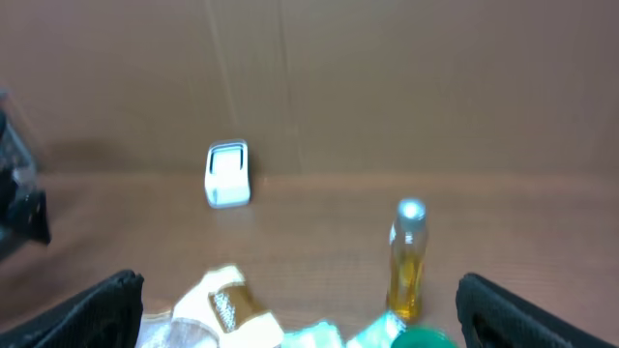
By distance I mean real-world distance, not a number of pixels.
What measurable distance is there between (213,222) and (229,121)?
0.798 feet

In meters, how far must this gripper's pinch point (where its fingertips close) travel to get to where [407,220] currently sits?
0.27

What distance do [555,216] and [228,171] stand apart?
0.61m

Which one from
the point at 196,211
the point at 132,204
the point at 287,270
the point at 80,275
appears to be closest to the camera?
the point at 287,270

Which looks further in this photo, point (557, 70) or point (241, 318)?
point (557, 70)

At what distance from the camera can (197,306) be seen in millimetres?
429

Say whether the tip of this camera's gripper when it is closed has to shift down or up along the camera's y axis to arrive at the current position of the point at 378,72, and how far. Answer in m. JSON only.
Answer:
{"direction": "up", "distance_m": 0.229}

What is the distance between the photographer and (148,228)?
0.64 metres

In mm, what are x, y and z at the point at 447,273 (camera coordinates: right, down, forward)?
(207, 148, 459)

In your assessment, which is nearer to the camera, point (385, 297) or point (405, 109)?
point (385, 297)

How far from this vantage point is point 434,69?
58.7 centimetres

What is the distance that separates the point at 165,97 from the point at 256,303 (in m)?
0.53

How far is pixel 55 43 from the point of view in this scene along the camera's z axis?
72.0cm

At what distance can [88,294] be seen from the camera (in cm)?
7.2

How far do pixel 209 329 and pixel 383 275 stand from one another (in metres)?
0.26

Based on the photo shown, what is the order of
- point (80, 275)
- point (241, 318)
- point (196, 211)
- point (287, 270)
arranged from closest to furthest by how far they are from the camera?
point (241, 318) → point (287, 270) → point (80, 275) → point (196, 211)

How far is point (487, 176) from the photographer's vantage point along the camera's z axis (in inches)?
25.97

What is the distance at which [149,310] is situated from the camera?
0.46 metres

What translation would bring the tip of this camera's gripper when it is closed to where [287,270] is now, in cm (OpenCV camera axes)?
(-3.0, 12.1, 40.5)

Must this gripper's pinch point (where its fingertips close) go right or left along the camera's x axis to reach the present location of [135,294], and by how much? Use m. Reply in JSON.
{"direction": "left", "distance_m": 0.048}

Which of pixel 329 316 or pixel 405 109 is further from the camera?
pixel 405 109

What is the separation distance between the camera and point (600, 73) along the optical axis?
0.54 m

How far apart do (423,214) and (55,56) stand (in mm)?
887

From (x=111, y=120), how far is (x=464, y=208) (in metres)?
0.85

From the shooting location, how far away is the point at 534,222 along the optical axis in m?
0.53

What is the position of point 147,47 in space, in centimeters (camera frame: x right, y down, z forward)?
(-34.7, -27.2, 67.8)

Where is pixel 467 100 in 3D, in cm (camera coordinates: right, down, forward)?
(31.2, -14.1, 60.4)
